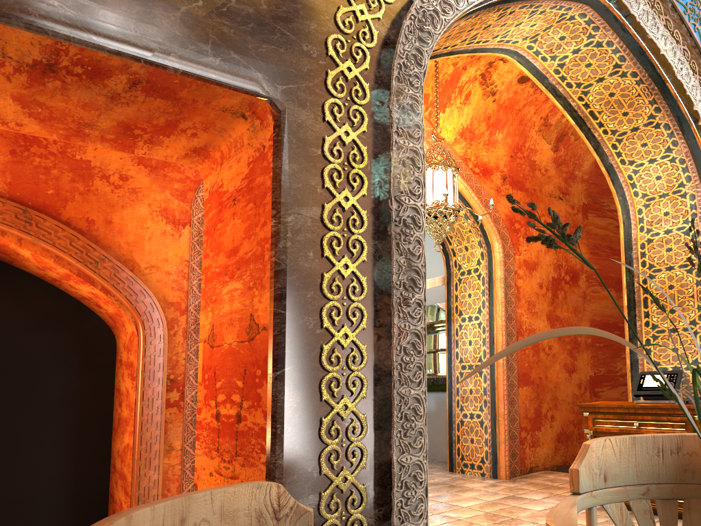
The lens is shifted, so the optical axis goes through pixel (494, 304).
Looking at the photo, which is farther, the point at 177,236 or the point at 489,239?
the point at 489,239

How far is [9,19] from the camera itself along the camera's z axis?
6.89ft

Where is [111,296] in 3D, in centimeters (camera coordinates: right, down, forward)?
(-323, -7, 496)

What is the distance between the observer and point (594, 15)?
491 centimetres

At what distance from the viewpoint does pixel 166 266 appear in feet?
17.3

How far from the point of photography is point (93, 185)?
4947 millimetres

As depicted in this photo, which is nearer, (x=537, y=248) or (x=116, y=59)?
(x=116, y=59)

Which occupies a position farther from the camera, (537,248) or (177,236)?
(537,248)

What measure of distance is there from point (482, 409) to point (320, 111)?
5755mm

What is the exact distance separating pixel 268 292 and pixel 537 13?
3.33 meters

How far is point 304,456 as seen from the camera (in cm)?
266

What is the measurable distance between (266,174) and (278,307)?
67 centimetres

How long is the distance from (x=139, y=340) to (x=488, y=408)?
4354 mm

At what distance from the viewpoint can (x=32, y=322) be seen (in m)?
5.22

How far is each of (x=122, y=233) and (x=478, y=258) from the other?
14.6 feet

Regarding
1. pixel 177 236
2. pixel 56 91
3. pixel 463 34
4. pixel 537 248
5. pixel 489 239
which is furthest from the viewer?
pixel 537 248

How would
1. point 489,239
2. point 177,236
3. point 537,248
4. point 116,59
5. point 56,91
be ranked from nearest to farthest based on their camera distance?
1. point 116,59
2. point 56,91
3. point 177,236
4. point 489,239
5. point 537,248

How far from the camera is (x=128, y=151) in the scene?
3.27m

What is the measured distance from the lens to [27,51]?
226 cm

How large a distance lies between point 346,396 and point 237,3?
6.23 ft

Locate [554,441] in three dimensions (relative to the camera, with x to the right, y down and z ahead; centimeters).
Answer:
(95, 198, 846)

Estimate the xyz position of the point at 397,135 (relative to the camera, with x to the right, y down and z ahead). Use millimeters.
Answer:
(-511, -897, 3086)

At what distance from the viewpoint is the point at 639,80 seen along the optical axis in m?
5.41
